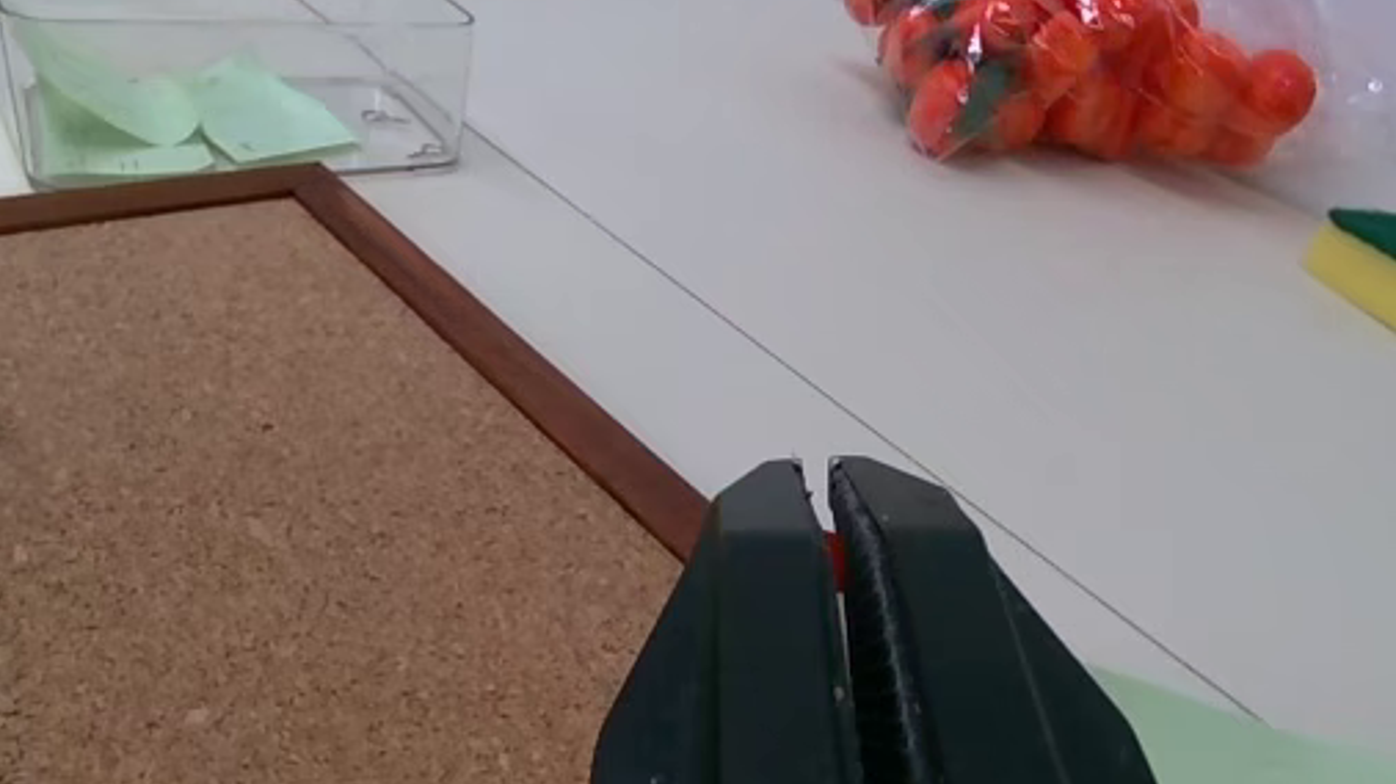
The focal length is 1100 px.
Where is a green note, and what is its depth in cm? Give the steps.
Pixel: (260, 120)
Edge pixels: (194, 78), (312, 153)
Size in pixels = sqrt((312 - 194)^2 + (153 - 78)^2) = 140 px
Physical size ≈ 4.5 cm
Distance = focal length * physical size / size in pixels = 1100 * 4.5 / 140 = 35.4 cm
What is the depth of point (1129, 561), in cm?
28.7
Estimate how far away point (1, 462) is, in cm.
21.7
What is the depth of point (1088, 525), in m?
0.30
